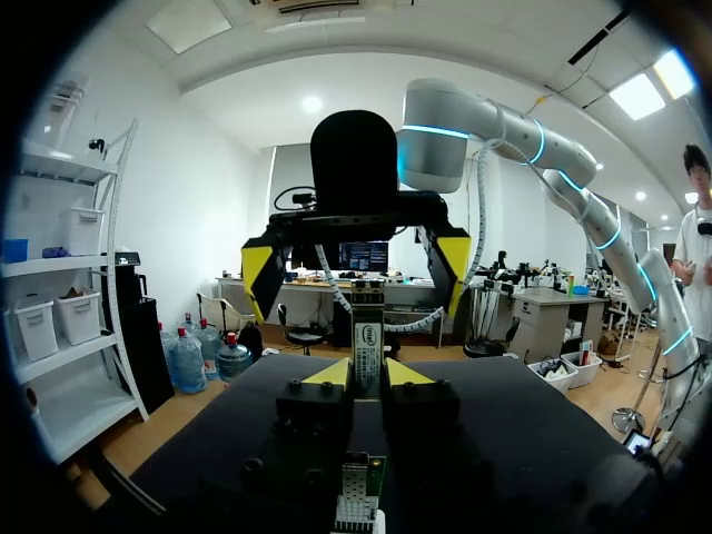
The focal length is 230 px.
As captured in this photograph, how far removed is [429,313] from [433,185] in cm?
238.1

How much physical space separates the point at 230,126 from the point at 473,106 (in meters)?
2.948

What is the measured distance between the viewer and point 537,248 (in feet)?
8.384

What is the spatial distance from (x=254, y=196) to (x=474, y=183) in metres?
3.052

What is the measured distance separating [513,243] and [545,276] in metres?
0.620

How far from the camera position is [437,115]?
24.4cm

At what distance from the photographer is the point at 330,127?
15.2 centimetres

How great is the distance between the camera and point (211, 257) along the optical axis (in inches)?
86.52

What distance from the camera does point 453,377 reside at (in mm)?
465

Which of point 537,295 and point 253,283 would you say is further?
point 537,295

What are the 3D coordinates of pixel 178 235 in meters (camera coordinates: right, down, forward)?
(-1.756, -0.343, 1.640)

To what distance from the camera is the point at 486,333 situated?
2176 millimetres

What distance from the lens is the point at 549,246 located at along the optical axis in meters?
2.532

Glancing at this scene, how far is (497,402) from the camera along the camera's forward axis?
13.63 inches

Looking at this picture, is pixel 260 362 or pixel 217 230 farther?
pixel 217 230

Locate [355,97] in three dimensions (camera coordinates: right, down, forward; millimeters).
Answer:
(-112, -1680, 1793)

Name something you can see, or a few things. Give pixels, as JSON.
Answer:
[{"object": "optical module", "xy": [367, 335]}]

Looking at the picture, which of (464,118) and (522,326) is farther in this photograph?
(522,326)
